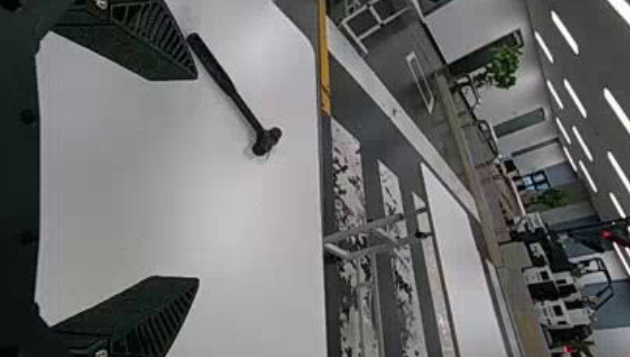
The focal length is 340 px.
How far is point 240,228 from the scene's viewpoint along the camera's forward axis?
46.0 centimetres

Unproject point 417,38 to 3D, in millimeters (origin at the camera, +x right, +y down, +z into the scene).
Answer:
(2370, -3257, 7746)

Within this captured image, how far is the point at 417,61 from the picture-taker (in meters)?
6.615

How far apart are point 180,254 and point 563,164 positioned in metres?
11.467

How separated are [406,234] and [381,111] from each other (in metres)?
1.343

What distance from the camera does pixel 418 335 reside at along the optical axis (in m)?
2.430

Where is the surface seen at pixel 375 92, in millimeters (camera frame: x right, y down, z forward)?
(646, -922, 3618)

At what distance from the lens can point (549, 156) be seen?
947.3 centimetres

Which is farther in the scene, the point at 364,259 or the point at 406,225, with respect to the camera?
the point at 406,225

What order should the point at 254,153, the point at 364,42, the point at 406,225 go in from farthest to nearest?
the point at 364,42, the point at 406,225, the point at 254,153

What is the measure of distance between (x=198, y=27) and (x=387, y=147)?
9.674ft

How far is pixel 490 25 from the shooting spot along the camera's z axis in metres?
8.140

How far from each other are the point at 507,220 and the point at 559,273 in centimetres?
217.8

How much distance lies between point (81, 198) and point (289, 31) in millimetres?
617

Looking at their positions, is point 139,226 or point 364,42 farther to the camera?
point 364,42

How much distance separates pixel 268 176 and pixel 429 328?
8.552 ft

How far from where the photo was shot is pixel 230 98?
53.8 cm

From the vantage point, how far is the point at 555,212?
9.123 m

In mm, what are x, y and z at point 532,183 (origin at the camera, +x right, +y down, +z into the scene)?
(6300, 137, 9591)

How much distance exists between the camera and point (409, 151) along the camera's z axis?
12.816 feet

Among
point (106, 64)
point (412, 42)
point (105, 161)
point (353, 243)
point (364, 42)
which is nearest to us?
point (105, 161)

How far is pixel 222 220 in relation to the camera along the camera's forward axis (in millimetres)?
439

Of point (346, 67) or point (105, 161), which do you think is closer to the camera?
point (105, 161)
